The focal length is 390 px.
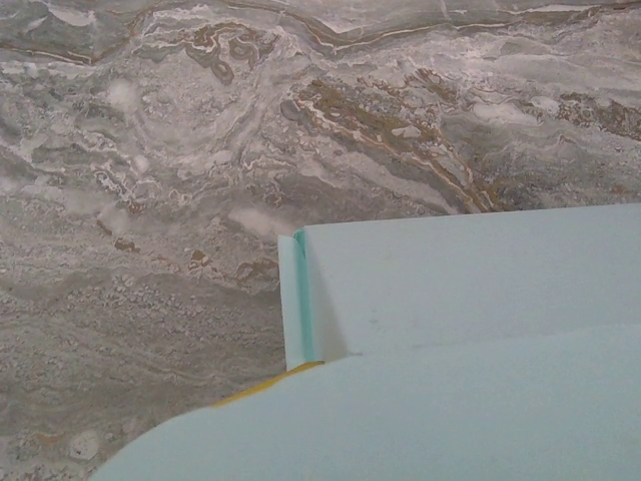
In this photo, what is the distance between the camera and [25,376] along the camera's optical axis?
0.514ft

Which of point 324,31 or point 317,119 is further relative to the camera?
point 324,31

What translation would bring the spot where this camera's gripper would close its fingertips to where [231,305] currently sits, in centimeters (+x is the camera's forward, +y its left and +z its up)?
(8.2, 4.3, 0.6)

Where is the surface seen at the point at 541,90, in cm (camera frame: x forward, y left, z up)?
(24.4, -13.5, 9.4)

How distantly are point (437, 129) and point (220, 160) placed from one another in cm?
12.2

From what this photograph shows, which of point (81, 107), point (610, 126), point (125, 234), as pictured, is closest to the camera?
point (125, 234)

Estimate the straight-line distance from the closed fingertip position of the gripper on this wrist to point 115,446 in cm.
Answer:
10.9

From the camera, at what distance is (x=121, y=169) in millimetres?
197

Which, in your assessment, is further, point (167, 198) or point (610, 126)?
point (610, 126)

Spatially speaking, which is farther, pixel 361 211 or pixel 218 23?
pixel 218 23

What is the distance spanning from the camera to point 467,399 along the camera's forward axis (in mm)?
61

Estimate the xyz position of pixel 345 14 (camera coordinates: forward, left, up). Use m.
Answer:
(0.254, -0.013, 0.148)

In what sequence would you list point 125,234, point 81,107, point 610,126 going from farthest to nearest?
point 610,126 → point 81,107 → point 125,234

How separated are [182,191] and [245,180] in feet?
0.103

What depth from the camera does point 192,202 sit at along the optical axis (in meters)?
0.193

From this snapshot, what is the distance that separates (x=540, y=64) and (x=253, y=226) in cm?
21.4

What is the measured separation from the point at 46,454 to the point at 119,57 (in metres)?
0.202

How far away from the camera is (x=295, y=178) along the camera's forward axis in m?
0.203

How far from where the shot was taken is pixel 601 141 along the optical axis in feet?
0.760

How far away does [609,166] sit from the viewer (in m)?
0.225

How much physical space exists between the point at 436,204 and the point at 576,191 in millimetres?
83

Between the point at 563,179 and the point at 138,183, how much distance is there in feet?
0.746

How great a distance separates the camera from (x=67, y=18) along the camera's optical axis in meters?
0.232

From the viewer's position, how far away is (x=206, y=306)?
0.571 ft

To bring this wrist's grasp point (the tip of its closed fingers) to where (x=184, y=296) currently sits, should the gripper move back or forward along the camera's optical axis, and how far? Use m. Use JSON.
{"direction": "forward", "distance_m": 0.082}

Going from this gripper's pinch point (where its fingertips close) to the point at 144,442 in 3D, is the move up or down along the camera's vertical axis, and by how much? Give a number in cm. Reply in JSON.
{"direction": "down", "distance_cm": 4.2}

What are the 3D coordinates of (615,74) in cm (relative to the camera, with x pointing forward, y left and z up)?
(25.5, -19.0, 10.9)
